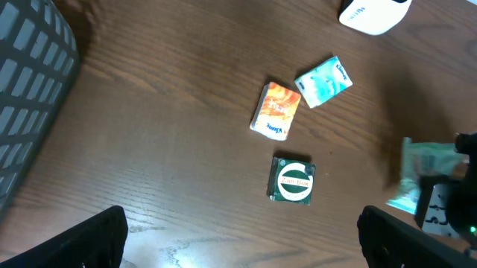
the small teal pack at (325, 81) longest dimension (m) = 0.077
